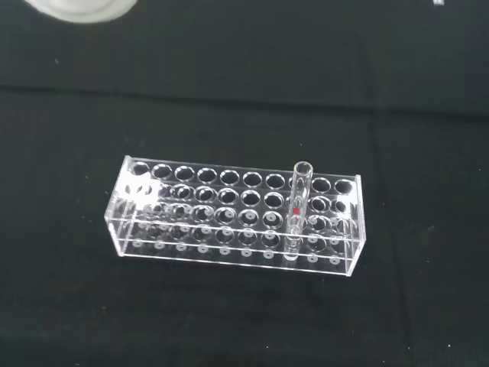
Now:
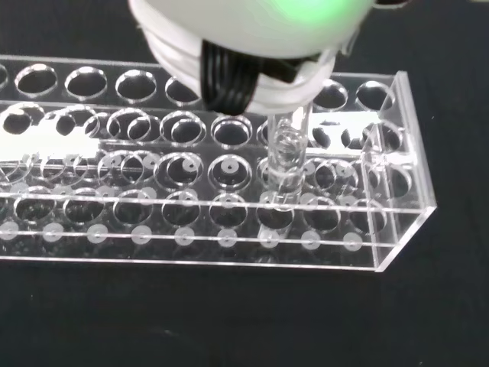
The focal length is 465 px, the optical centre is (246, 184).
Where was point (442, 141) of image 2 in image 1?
[396, 208]
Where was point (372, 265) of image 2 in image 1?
[345, 272]
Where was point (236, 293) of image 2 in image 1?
[271, 281]
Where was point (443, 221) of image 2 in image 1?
[389, 252]
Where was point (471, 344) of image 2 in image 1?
[395, 316]
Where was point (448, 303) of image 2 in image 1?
[385, 295]
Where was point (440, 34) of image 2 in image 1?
[406, 142]
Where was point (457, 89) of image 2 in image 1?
[411, 178]
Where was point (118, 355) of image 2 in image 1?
[213, 304]
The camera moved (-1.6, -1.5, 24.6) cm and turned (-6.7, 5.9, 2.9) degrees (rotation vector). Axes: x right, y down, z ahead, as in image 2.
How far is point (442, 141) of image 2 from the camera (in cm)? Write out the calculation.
Match in image 1: (396, 208)
Lens distortion: small
Without the rotation = (396, 208) rotated by (6.7, -5.9, -2.9) degrees = (344, 147)
Disparity in x = 344 - 442 = -98 px
Pixels from centre = 344 - 246 = 98 px
Depth = (focal length × move right - pixels from centre × move ahead) / disparity = (465 × (-1.6) - 98 × 24.6) / (-98) = (-744 - 2410.8) / (-98) = -3154.8 / (-98) = 32.2 cm
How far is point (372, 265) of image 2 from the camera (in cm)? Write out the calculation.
Match in image 1: (345, 272)
Lens distortion: small
Without the rotation = (345, 272) rotated by (6.7, -5.9, -2.9) degrees = (298, 212)
Disparity in x = 298 - 372 = -74 px
Pixels from centre = 298 - 246 = 52 px
Depth = (focal length × move right - pixels from centre × move ahead) / disparity = (465 × (-1.6) - 52 × 24.6) / (-74) = (-744 - 1279.2) / (-74) = -2023.2 / (-74) = 27.3 cm
